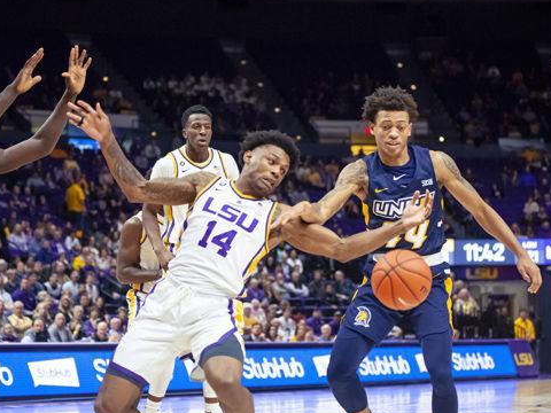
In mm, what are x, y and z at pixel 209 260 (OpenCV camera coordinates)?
(-394, 326, 6668)

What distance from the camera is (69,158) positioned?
29665mm

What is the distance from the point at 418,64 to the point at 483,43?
278 cm

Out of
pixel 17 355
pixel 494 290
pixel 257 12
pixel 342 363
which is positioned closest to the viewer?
pixel 342 363

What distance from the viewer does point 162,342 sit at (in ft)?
21.4

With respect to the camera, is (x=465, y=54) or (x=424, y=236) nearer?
(x=424, y=236)

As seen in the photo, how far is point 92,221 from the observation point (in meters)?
26.6

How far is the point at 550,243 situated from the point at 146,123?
511 inches

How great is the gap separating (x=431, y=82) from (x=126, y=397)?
3518 centimetres

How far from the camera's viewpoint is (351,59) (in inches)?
1629

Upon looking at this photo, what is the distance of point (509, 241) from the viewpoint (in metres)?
7.68

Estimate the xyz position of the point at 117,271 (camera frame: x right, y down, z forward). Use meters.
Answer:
(-1.38, 0.57, 9.74)

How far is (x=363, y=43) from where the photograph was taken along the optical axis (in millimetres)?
41321

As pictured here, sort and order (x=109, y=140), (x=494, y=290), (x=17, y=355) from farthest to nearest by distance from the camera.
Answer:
(x=494, y=290), (x=17, y=355), (x=109, y=140)

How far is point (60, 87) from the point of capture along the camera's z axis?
115 feet

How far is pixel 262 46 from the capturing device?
40.8 metres

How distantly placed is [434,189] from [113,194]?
69.6 feet

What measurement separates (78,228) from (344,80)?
1704 centimetres

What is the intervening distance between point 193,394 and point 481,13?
85.7 ft

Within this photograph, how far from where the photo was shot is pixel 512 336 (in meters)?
27.8

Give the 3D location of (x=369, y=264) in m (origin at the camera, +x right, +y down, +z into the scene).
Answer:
(0.65, 0.41, 7.83)

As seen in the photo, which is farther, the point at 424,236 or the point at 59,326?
the point at 59,326

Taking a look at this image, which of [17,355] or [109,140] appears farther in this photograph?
[17,355]
